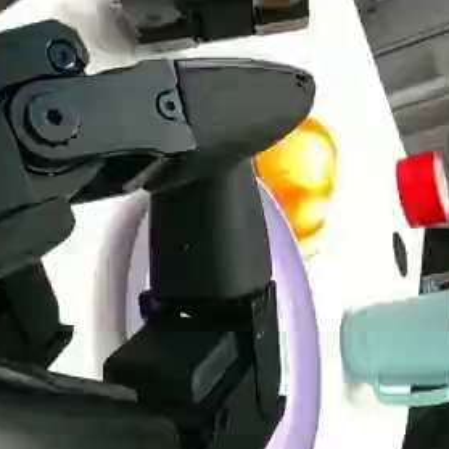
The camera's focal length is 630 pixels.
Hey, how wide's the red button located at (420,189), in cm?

Roughly 5.7 centimetres

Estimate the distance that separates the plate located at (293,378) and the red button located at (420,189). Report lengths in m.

Roughly 0.462 metres

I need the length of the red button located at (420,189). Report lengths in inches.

Roughly 3.7 inches

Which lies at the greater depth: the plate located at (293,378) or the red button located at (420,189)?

The red button

